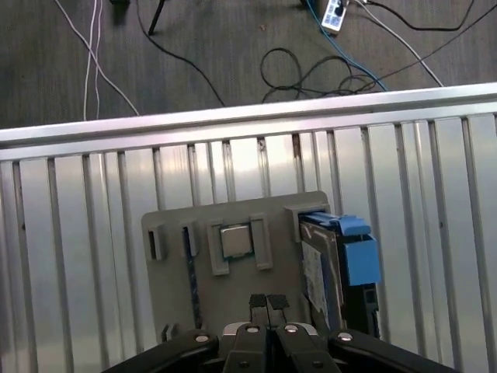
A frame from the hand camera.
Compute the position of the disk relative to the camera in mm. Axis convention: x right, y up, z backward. (58, -54, -212)
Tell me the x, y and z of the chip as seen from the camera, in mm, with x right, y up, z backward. (-13, -56, -331)
